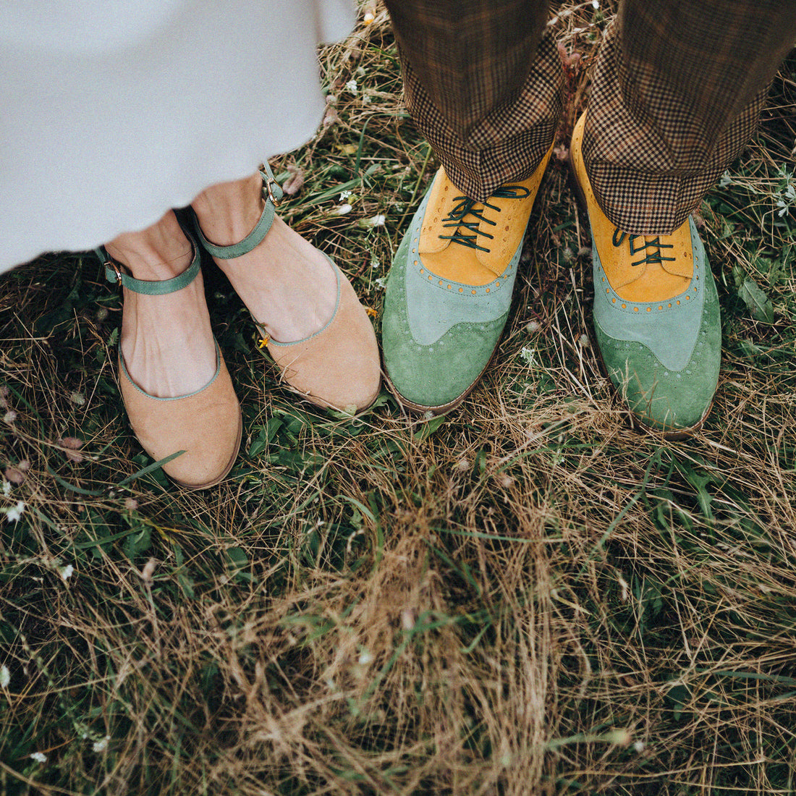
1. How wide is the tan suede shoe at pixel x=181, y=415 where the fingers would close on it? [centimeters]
8.9 centimeters.
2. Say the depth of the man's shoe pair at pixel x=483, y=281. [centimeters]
59.7 centimeters.
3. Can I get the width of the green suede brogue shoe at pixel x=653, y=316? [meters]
0.105 meters.
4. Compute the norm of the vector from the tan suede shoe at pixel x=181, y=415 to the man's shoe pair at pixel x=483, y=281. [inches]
10.7 inches.
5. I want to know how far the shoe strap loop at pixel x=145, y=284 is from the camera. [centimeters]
54.4 centimeters.
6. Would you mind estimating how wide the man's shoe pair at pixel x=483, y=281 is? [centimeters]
28.1 centimeters.
